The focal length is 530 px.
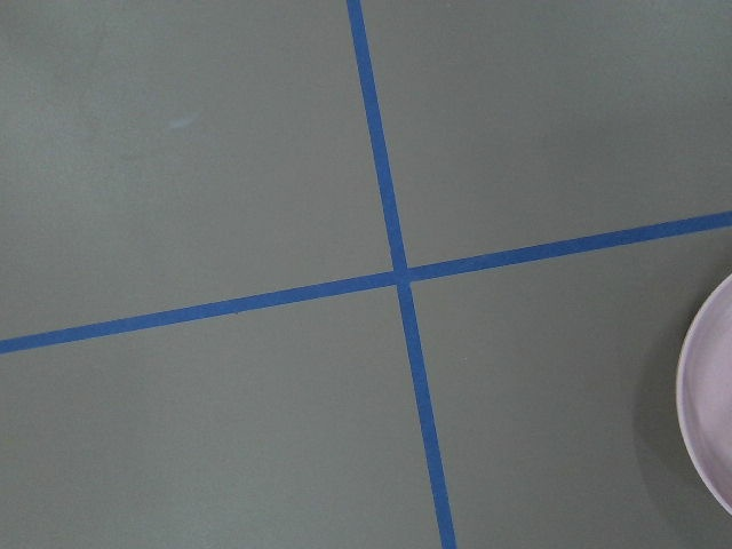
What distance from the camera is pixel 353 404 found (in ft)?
1.22

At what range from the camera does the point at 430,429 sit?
36.8 centimetres

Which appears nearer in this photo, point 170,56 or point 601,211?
point 601,211

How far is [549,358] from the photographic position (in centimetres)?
36.2

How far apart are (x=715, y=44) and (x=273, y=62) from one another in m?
0.31

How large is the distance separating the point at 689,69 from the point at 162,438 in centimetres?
45.0

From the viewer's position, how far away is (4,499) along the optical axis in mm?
394

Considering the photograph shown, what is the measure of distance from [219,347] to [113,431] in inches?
3.97

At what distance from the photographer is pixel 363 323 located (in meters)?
0.37

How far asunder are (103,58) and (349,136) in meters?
0.20

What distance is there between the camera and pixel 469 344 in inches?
14.45

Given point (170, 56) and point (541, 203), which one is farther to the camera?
point (170, 56)

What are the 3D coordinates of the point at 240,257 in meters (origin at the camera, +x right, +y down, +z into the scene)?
(-0.091, -0.014, 0.384)

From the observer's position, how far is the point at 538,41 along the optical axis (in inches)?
14.57

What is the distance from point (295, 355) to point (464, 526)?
165 mm

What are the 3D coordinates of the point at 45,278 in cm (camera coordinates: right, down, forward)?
(-24.0, 0.1, 39.7)

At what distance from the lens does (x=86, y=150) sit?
1.307 feet

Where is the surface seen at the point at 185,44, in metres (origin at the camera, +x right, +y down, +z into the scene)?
(-0.134, -0.173, 0.394)

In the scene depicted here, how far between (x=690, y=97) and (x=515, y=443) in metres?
0.26

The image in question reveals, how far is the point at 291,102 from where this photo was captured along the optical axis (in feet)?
1.26

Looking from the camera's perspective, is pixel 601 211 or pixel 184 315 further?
pixel 184 315
